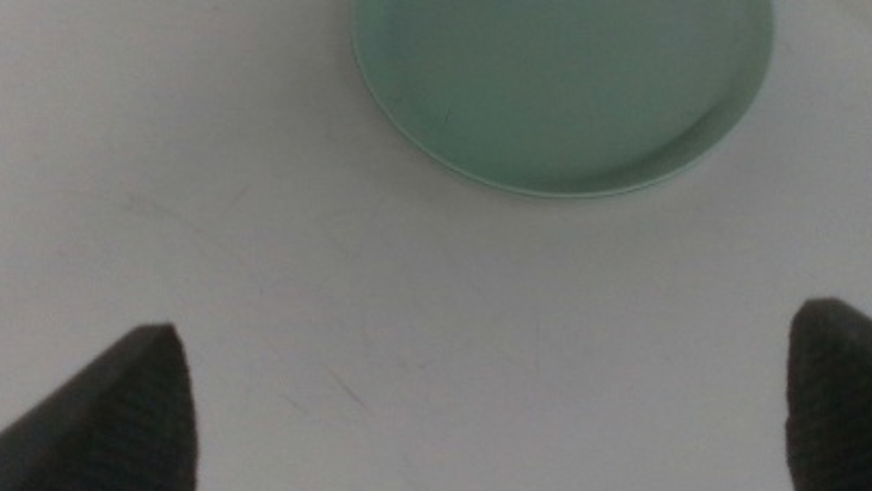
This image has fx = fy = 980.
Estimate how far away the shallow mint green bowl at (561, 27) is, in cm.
45.2
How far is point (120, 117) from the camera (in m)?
0.432
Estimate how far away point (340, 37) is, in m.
0.459
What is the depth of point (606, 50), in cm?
45.2
